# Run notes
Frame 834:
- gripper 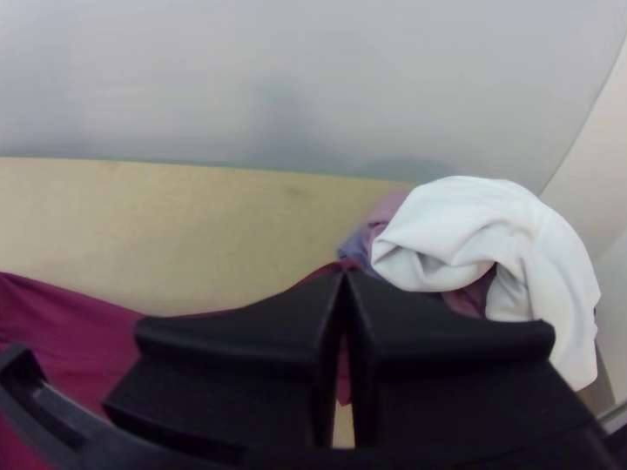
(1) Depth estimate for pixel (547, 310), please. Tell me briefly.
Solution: 17.0 centimeters from the camera.
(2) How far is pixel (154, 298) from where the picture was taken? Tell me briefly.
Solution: 27.7 centimeters or so.
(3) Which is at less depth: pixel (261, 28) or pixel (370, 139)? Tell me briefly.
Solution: Pixel (261, 28), by the look of it.
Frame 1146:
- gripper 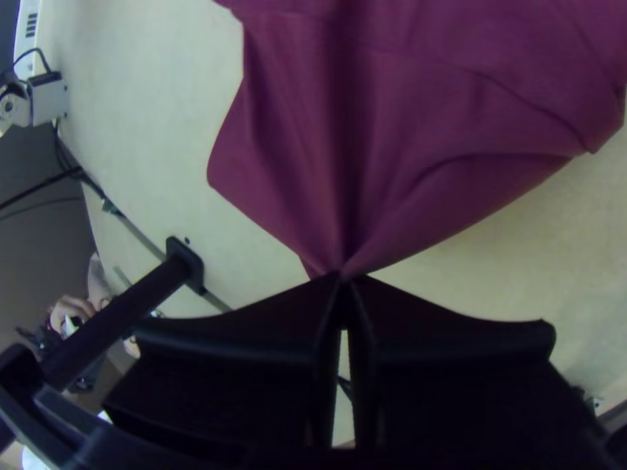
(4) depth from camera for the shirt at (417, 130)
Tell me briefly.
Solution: About 11.9 centimeters.
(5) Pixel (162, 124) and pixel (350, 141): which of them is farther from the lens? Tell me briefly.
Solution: It's pixel (162, 124).
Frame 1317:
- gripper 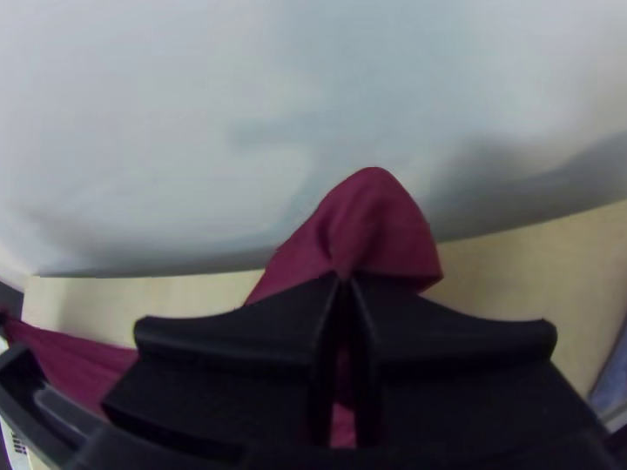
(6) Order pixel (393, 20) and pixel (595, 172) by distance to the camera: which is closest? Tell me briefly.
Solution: Pixel (393, 20) is nearer the lens.
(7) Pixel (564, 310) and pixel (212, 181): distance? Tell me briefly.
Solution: Roughly 26.6 centimeters in a straight line.
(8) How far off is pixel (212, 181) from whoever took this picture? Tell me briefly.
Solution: About 21.1 centimeters from the camera.
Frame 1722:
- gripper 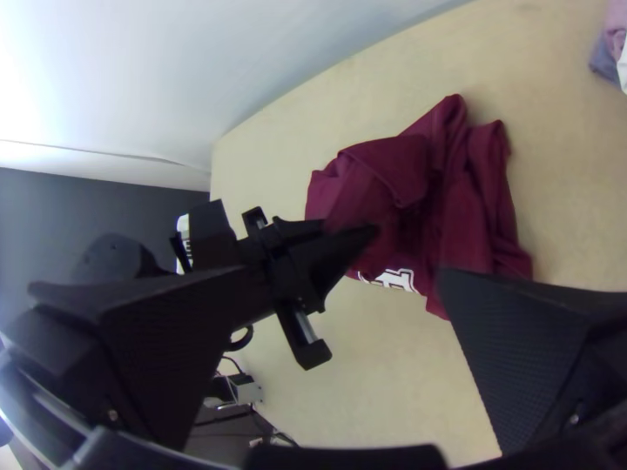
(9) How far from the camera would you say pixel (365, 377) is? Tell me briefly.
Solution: About 40.2 centimeters from the camera.
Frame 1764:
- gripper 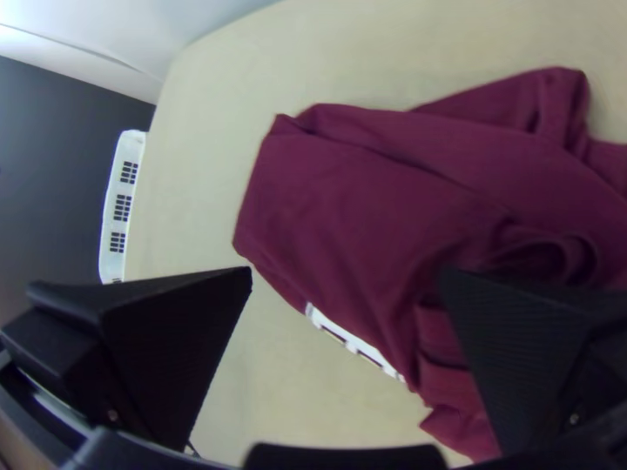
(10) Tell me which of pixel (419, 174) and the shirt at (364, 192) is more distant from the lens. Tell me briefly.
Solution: The shirt at (364, 192) is the more distant one.
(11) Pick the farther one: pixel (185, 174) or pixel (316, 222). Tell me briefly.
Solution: The more distant is pixel (185, 174).
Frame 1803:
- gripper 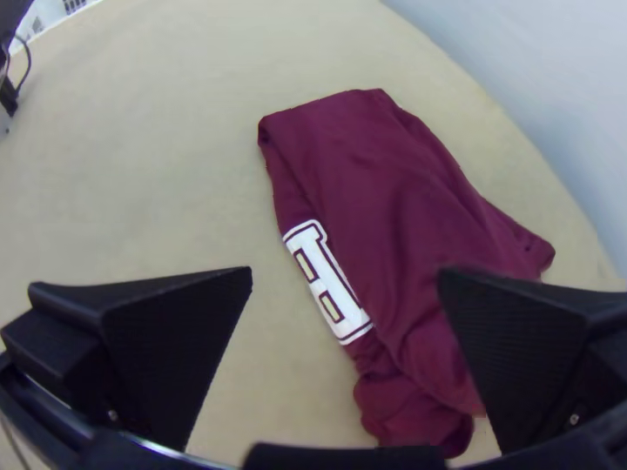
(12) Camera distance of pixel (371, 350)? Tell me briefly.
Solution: About 19.3 centimeters from the camera.
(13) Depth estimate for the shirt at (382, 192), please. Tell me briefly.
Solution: I'd estimate 22.5 centimeters.
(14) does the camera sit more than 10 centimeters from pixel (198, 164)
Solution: yes
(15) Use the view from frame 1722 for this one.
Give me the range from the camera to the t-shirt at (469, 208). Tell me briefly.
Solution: Approximately 25.2 centimeters.
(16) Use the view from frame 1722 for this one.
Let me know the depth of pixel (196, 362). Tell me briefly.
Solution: Approximately 7.4 centimeters.
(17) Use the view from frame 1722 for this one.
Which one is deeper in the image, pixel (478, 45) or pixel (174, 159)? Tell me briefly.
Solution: Pixel (174, 159) is deeper.
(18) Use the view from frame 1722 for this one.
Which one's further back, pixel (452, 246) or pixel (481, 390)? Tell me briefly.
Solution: Pixel (452, 246) sits farther back.
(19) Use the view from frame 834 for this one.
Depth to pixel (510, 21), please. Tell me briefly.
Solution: Pixel (510, 21) sits about 28.2 centimeters away.
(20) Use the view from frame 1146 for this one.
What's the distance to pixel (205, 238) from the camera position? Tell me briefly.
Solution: Somewhere near 23.5 centimeters.
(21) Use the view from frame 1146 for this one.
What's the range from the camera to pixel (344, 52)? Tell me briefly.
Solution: The camera is 11.7 centimeters from pixel (344, 52).
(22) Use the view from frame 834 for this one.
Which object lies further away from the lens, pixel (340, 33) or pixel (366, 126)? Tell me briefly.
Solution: The farther one is pixel (366, 126).
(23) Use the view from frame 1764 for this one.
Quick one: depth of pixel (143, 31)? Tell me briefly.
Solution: About 50.2 centimeters.
